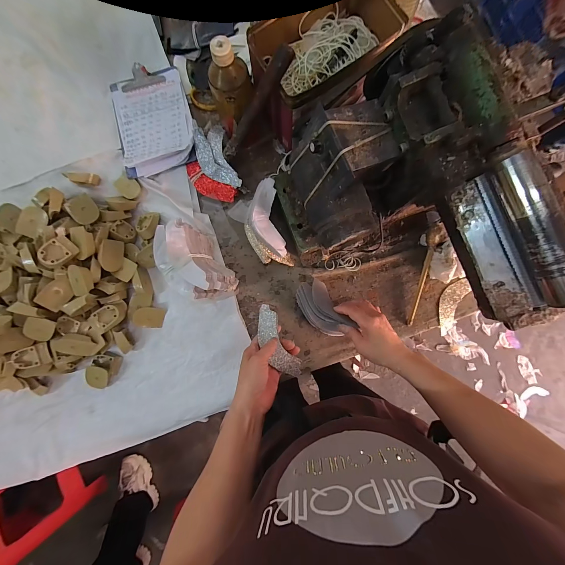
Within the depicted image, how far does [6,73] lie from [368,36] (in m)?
0.78

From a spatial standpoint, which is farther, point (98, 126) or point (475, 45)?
point (98, 126)

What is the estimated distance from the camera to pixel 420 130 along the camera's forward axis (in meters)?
0.31

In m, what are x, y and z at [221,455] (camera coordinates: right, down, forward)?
(-0.074, 0.210, 0.311)

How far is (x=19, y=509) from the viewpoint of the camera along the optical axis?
1.07 metres

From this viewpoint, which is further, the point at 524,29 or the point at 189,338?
the point at 524,29

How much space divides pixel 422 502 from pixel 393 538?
3.5 cm

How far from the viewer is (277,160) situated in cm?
53.5

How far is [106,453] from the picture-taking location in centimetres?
50.8

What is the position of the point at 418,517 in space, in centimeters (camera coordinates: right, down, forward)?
(9.1, 15.6, 17.1)

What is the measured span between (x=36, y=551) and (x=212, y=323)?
1.60 metres

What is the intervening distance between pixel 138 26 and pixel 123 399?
0.77 m

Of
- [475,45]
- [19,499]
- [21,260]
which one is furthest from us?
[19,499]

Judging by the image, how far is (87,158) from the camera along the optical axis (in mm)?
532

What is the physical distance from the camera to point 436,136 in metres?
0.28

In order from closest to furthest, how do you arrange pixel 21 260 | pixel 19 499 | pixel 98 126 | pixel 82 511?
pixel 21 260
pixel 98 126
pixel 19 499
pixel 82 511

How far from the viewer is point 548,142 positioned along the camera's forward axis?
1104 millimetres

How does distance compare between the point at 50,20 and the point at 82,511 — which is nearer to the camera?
the point at 50,20

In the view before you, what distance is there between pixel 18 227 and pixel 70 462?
0.47m

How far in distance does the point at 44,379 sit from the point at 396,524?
661 millimetres

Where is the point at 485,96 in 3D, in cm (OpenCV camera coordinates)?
(21.0, -19.3, 26.6)

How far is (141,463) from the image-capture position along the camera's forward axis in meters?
1.14

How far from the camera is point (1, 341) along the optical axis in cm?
43.2
